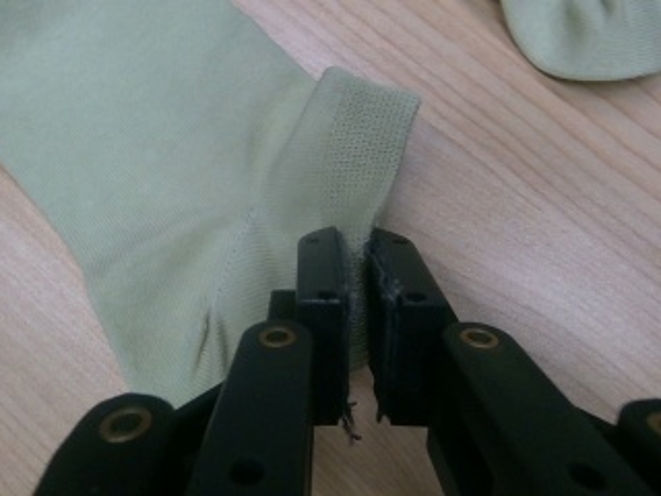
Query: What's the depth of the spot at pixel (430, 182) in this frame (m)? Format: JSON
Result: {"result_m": 0.121}
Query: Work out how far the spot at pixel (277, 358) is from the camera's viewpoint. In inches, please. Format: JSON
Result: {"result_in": 2.6}
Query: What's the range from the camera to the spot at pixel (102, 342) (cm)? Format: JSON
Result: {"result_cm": 10.9}
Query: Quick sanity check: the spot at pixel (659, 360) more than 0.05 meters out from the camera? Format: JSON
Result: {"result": true}
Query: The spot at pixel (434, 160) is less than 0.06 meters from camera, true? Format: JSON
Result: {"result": false}
